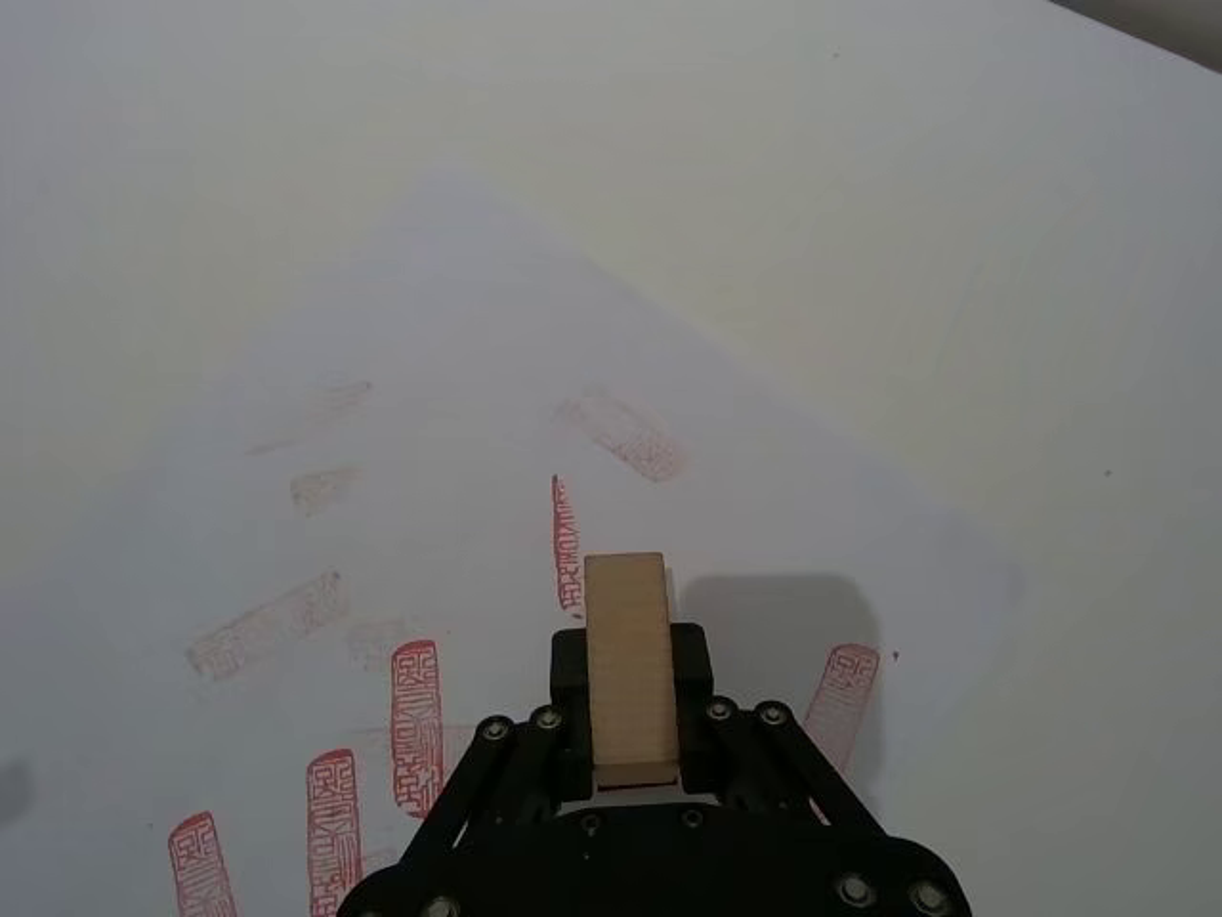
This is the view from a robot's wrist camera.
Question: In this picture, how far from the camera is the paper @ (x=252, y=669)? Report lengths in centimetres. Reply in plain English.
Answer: The distance from the camera to the paper @ (x=252, y=669) is 18.8 cm.

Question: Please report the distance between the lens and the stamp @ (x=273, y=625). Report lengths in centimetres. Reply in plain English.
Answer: The depth of the stamp @ (x=273, y=625) is 19.1 cm.

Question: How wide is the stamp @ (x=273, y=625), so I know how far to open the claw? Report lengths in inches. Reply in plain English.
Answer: The physical width of the stamp @ (x=273, y=625) comes out to 0.5 in.

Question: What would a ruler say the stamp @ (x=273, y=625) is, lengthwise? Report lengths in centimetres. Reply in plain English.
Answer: The physical length of the stamp @ (x=273, y=625) comes to roughly 4.2 cm.

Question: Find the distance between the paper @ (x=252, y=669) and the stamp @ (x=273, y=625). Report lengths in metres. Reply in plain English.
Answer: The Euclidean distance from the paper @ (x=252, y=669) to the stamp @ (x=273, y=625) measures 0.012 m.

